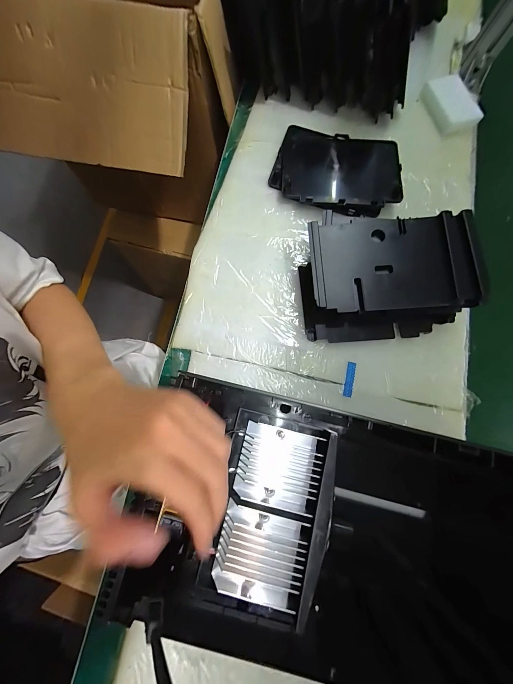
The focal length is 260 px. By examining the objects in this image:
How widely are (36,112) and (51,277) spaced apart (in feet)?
1.055

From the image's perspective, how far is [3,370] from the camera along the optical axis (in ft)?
0.631

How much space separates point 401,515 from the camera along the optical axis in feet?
1.064

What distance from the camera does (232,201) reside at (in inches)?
16.66

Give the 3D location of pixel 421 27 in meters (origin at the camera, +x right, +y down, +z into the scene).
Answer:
(0.308, -0.588, 0.480)

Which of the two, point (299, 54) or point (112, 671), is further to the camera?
point (299, 54)

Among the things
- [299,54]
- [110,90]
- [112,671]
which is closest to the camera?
[112,671]

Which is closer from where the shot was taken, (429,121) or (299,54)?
(299,54)

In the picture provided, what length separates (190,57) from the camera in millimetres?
382

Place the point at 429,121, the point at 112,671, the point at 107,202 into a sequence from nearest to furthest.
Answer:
1. the point at 112,671
2. the point at 429,121
3. the point at 107,202

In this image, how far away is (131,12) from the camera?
33.6cm

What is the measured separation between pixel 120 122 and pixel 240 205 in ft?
0.698

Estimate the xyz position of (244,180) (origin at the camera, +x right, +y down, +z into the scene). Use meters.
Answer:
(-0.021, -0.269, 0.429)

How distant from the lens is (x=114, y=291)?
1.128m

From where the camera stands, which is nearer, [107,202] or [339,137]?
[339,137]

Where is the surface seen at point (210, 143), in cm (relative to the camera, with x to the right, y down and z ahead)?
(-9.2, -39.2, 50.7)

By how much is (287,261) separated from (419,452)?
1.018 feet

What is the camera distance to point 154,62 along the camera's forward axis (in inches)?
13.98

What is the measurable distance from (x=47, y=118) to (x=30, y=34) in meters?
0.091

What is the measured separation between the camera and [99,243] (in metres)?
0.841

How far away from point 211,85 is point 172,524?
0.616 m

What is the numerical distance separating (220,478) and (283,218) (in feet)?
1.253

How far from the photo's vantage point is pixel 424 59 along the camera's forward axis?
0.522 m
